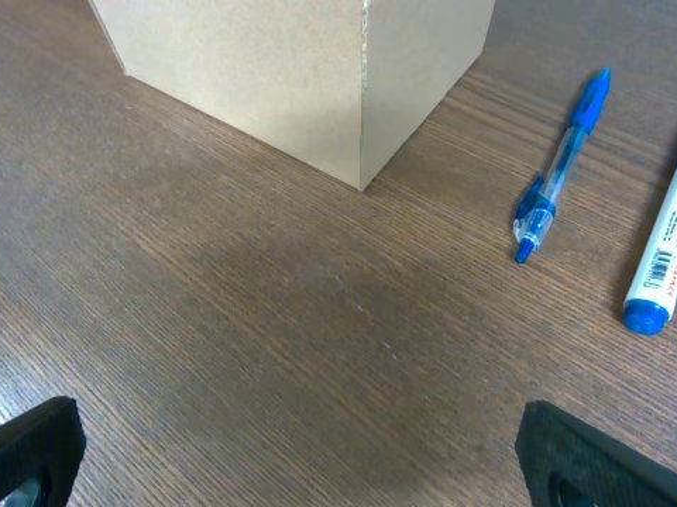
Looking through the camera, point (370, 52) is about 6.9 in away.
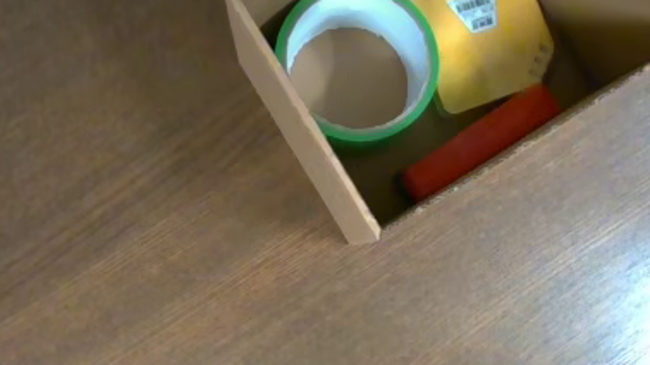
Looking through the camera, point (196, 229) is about 13.2 in away.
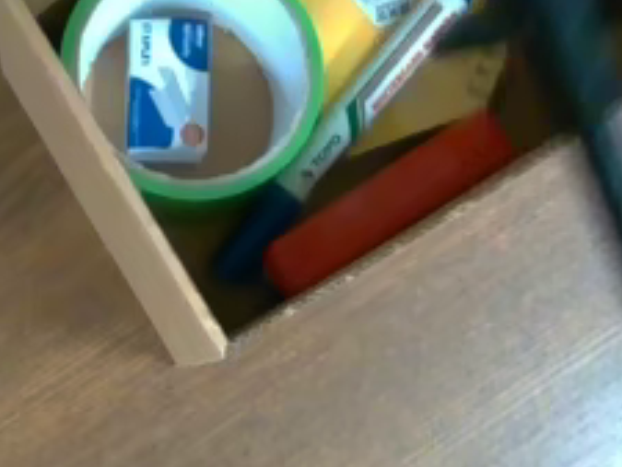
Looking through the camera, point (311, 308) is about 13.9 in away.
